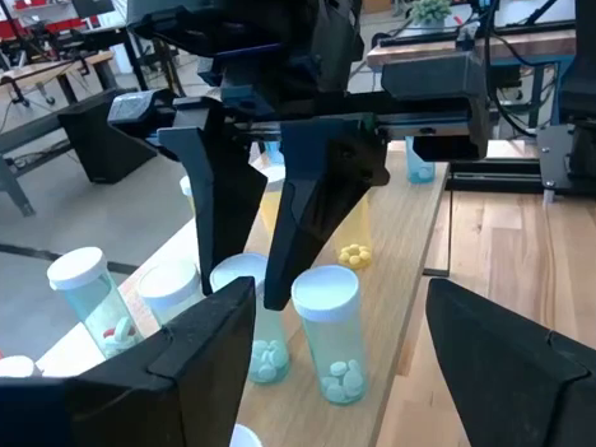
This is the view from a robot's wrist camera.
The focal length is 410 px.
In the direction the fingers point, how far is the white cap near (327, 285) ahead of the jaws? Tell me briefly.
Estimated 1.7 inches.
